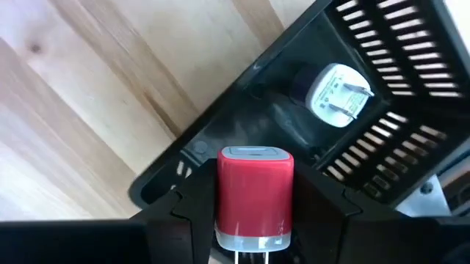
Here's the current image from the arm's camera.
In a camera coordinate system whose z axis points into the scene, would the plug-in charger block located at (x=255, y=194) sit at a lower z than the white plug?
Yes

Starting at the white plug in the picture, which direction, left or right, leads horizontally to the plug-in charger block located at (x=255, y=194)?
Left

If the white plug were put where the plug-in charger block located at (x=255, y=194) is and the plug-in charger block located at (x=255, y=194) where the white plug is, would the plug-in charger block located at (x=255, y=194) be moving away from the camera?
Yes

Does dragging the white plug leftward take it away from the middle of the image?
No

